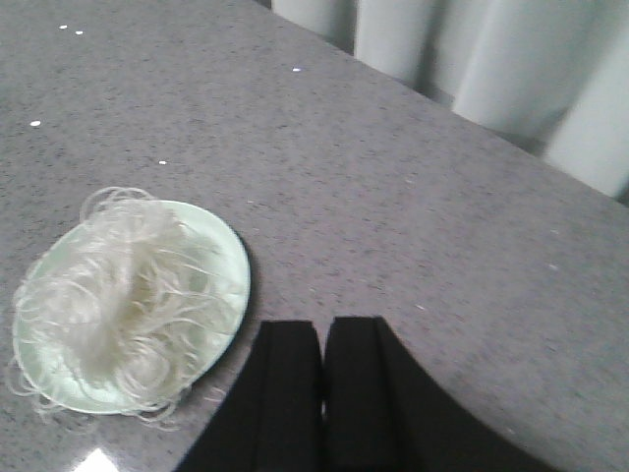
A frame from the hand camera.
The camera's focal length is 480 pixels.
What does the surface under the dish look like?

It is a dark grey, speckled surface.

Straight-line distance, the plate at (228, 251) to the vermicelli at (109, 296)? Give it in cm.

11.5

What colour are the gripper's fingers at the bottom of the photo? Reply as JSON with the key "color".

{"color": "black"}

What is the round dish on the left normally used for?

It is normally used for holding or serving food.

